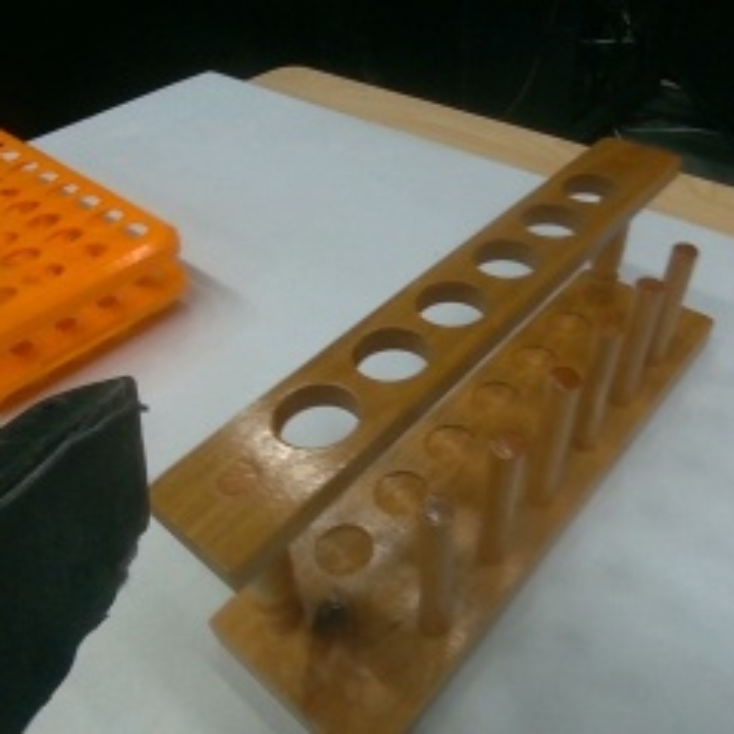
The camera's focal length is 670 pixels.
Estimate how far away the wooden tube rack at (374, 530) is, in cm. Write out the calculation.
Actual size ≈ 20.5 cm
Edges: (227, 646), (683, 291)
Apparent size = √((683 - 227)² + (646 - 291)²) = 578 px
Distance = focal length · actual size / apparent size = 670 · 20.5 / 578 = 23.8 cm
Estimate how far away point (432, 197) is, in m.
0.426
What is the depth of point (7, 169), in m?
0.376
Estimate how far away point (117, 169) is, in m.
0.475
